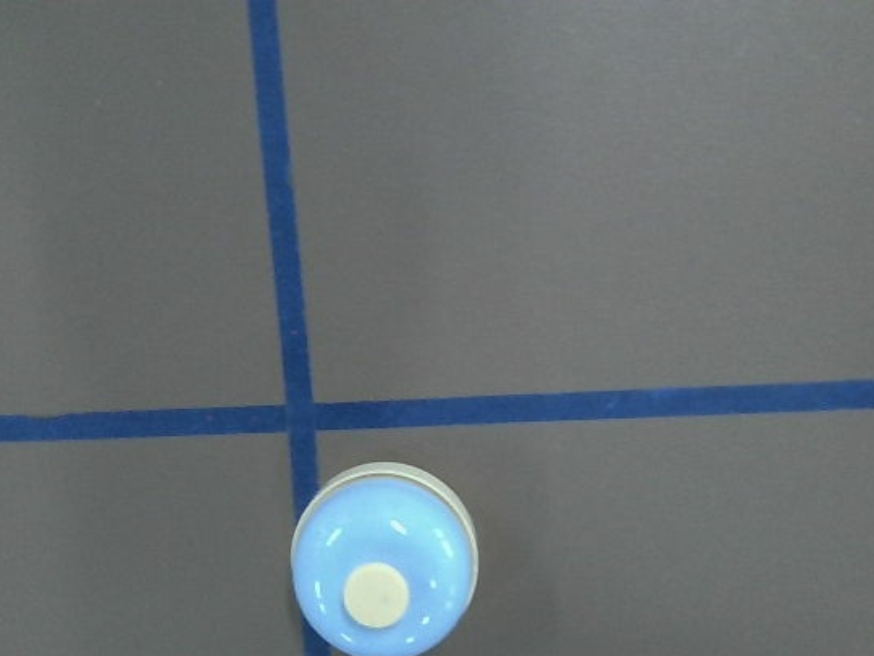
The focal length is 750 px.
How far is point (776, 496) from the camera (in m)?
0.261
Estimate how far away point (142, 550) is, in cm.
27.9
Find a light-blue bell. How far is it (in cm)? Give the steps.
Position in the image: (383, 540)
Edges: (291, 561), (477, 561)
Apparent span = 477 - 291 = 186 px
True span: about 6.2 cm
Distance = focal length * true span / apparent span = 750 * 6.2 / 186 = 25.0 cm
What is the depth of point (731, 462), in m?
0.261
